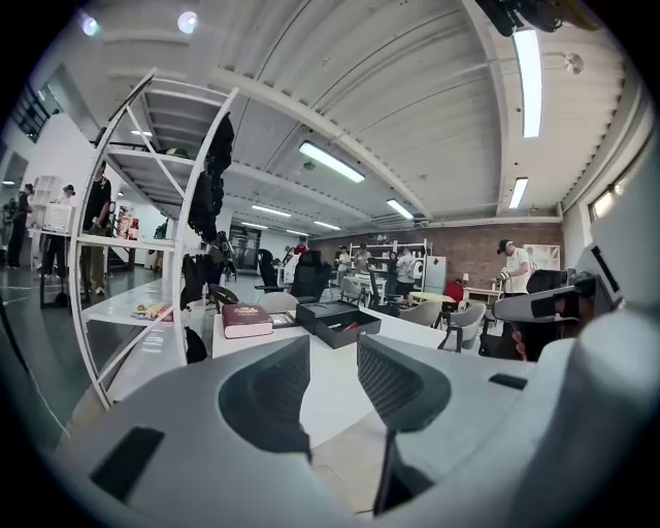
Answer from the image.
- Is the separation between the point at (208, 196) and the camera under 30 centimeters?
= No
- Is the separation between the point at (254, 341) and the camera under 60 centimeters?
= Yes
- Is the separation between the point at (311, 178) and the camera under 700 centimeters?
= Yes
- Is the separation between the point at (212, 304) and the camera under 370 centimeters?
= Yes
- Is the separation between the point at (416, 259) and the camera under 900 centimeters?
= Yes
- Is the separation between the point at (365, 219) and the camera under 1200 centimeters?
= Yes
